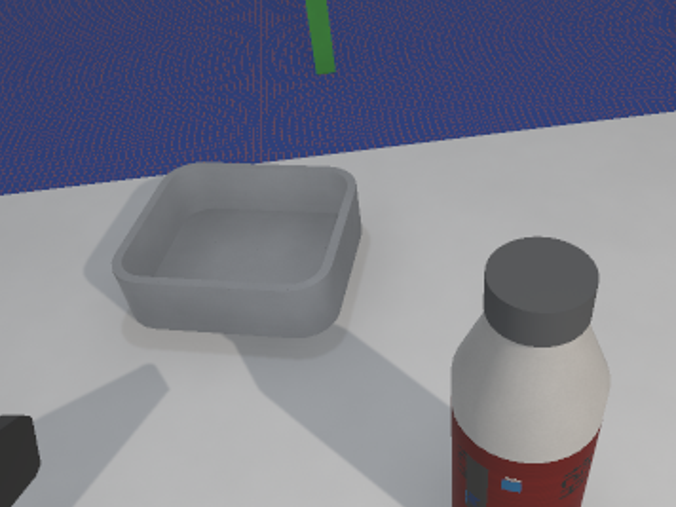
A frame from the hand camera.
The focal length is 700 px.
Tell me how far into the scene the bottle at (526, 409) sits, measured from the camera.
18.9 cm.

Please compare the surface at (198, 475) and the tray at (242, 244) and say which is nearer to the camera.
The surface at (198, 475).

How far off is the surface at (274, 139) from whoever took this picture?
191.5 cm.

